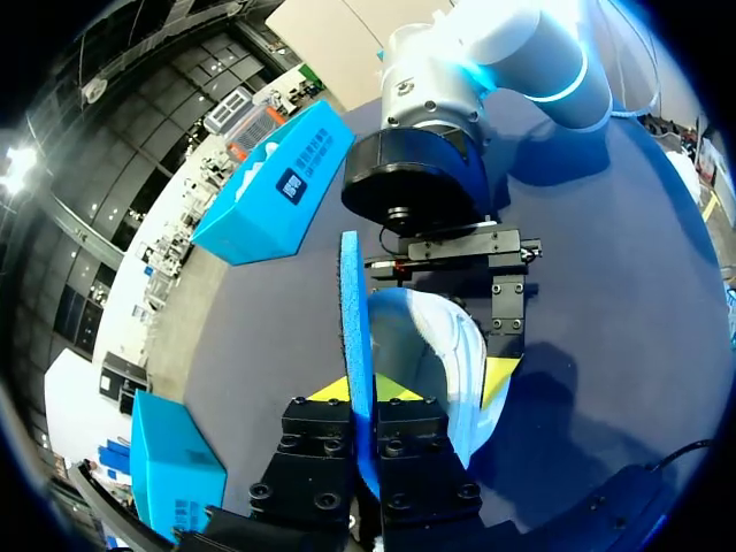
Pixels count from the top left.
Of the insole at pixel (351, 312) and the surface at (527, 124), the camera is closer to the insole at pixel (351, 312).
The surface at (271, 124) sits 2434 millimeters from the camera.
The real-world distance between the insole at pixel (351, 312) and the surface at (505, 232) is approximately 98 millimeters.
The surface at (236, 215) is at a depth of 330 millimeters.
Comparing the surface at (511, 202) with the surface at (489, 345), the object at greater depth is the surface at (511, 202).
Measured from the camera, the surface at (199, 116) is 5055 millimeters away.
